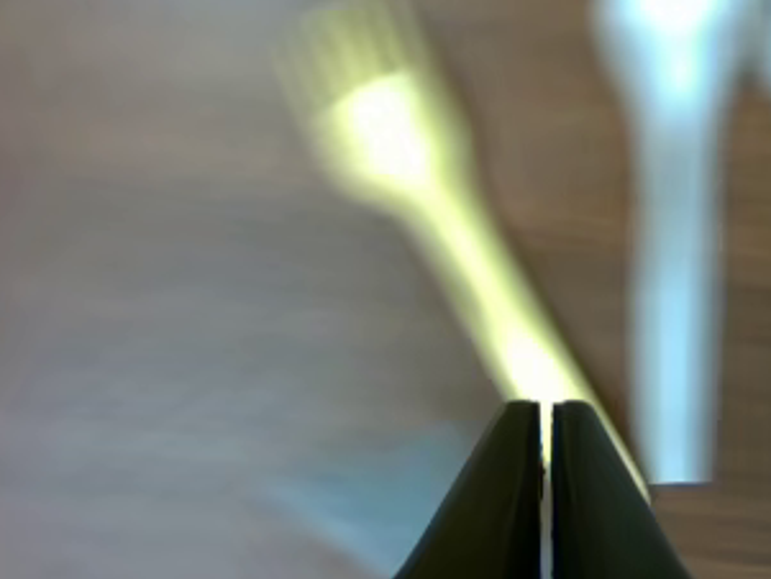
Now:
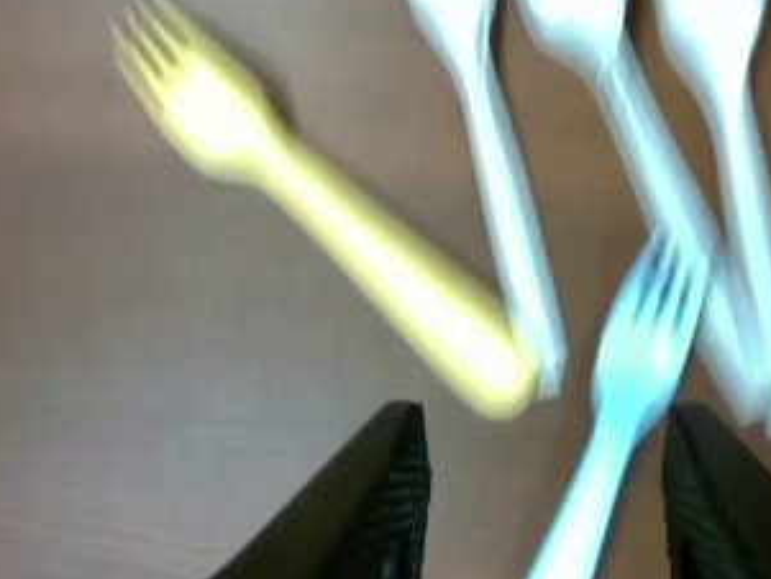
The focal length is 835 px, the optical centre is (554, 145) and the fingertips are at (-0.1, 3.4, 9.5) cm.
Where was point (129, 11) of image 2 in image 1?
[338, 23]
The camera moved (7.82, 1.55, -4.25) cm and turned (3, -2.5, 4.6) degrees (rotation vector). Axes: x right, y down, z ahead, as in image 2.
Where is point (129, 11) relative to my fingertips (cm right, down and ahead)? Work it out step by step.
Match in image 1: (338, 23)
Lens distortion: small
Without the rotation = (338, 23) rotated by (-3, 2.5, -4.6) degrees = (370, 84)
Shift in x = 370 - 129 = 241 px
Pixels from centre = 370 - 554 = -184 px
Depth = (focal length · move right - pixels from centre · move ahead) / shift = (835 · 7.82 - (-184) · (-4.25)) / 241 = (6529.7 - 782) / 241 = 5747.7 / 241 = 23.8 cm
Right of the camera = (x - centre x) · depth / focal length = (129 - 554) · 23.8 / 835 = -12.1 cm
Down from the camera = (y - centre y) · depth / focal length = (11 - 145) · 23.8 / 835 = -3.8 cm
Offset = (right, down, depth) - fingertips = (-12.1, -3.8, 23.8) - (-0.1, 3.4, 9.5) = (-12.0, -7.2, 14.3) cm
Would the fingertips close on that exact spot? no
